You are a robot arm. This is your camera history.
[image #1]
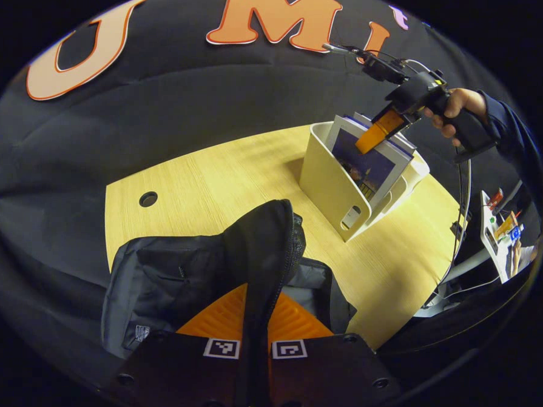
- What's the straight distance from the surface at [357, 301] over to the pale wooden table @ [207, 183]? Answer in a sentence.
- A string stretched from the surface at [357, 301] to the pale wooden table @ [207, 183] would measure 523 millimetres.
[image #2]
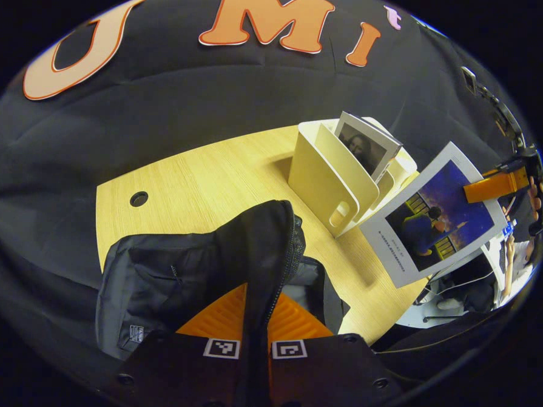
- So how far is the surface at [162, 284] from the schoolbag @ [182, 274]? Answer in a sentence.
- The vector from the surface at [162, 284] to the schoolbag @ [182, 274] has a length of 45 millimetres.
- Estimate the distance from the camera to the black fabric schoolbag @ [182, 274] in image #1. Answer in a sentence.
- The black fabric schoolbag @ [182, 274] in image #1 has a depth from the camera of 287 millimetres.
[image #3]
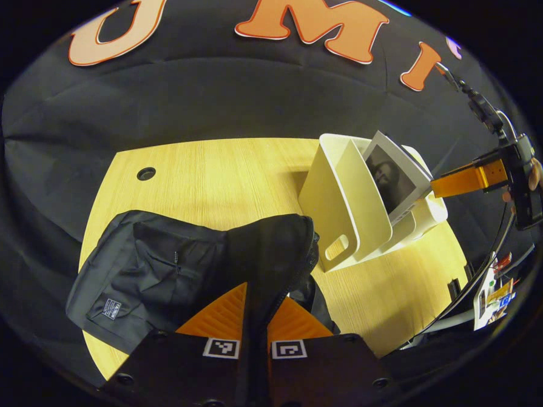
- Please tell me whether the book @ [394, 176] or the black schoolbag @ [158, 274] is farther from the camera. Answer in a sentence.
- Of the book @ [394, 176] and the black schoolbag @ [158, 274], the one with the larger depth is the book.
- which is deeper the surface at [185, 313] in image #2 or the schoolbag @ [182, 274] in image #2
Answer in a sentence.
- Between the schoolbag @ [182, 274] in image #2 and the surface at [185, 313] in image #2, the one that lies farther from the camera is the schoolbag @ [182, 274] in image #2.
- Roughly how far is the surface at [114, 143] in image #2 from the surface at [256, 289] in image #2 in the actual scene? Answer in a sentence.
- From the surface at [114, 143] in image #2 to the surface at [256, 289] in image #2 it is 558 millimetres.
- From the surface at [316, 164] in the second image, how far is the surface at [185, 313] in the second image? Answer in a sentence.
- The straight-line distance between the surface at [316, 164] in the second image and the surface at [185, 313] in the second image is 427 millimetres.
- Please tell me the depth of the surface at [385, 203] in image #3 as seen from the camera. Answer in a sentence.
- Relative to the camera, the surface at [385, 203] in image #3 sits at a depth of 373 millimetres.
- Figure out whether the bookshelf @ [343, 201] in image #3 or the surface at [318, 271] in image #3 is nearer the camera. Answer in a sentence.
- From the camera's viewpoint, the closer of the surface at [318, 271] in image #3 and the bookshelf @ [343, 201] in image #3 is the bookshelf @ [343, 201] in image #3.
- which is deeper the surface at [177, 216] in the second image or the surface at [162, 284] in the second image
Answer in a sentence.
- Between the surface at [177, 216] in the second image and the surface at [162, 284] in the second image, the greater distance from the camera belongs to the surface at [177, 216] in the second image.
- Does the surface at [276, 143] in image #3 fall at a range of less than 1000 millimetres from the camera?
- yep
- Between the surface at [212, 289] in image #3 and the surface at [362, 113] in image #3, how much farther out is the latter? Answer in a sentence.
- Along the optical axis, the surface at [362, 113] in image #3 is offset behind the surface at [212, 289] in image #3 by 323 millimetres.
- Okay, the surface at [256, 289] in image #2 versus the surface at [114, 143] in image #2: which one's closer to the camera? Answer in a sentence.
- When the surface at [256, 289] in image #2 and the surface at [114, 143] in image #2 are compared by distance to the camera, the closer is the surface at [256, 289] in image #2.
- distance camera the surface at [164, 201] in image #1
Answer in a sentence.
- The depth of the surface at [164, 201] in image #1 is 464 millimetres.
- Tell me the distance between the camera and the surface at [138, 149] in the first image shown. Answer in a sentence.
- Relative to the camera, the surface at [138, 149] in the first image shown sits at a depth of 446 millimetres.
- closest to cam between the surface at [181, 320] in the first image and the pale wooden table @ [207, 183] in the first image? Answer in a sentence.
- Depth-wise, of the surface at [181, 320] in the first image and the pale wooden table @ [207, 183] in the first image, the nearer is the surface at [181, 320] in the first image.
